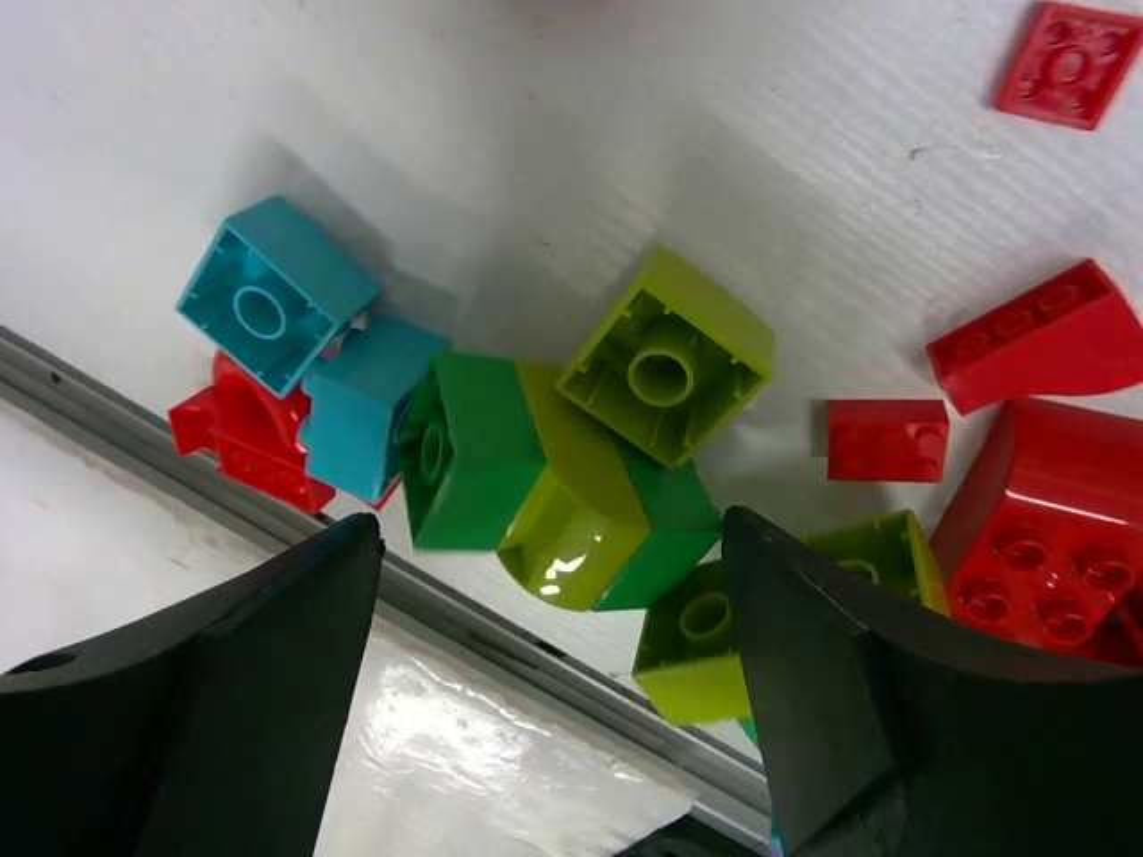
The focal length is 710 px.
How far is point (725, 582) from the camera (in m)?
0.158
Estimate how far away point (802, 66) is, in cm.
12.3
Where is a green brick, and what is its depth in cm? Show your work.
Location: (681, 356)
Edge pixels: (623, 436), (728, 294)
Size in the image = sqrt((728 - 623)^2 + (436 - 294)^2) = 177 px
Physical size: about 3.6 cm
Distance from the camera = focal length * physical size / size in the image = 710 * 3.6 / 177 = 14.4 cm
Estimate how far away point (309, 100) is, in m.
0.150
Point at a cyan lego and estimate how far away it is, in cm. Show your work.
Location: (275, 290)
Edge pixels: (220, 347), (325, 233)
Size in the image = sqrt((325 - 220)^2 + (347 - 233)^2) = 155 px
Physical size: about 3.7 cm
Distance from the camera = focal length * physical size / size in the image = 710 * 3.7 / 155 = 16.9 cm
